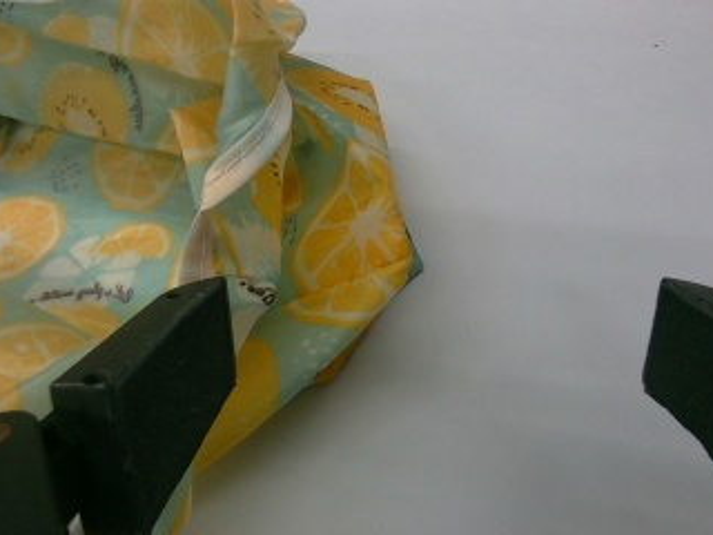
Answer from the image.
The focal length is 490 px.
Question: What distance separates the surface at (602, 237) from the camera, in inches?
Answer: 6.5

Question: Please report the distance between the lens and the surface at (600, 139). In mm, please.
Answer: 195

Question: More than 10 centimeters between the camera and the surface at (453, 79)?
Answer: yes

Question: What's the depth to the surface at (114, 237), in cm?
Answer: 19.9

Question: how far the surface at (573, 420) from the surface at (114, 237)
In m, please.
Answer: 0.179

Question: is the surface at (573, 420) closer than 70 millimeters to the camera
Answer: no

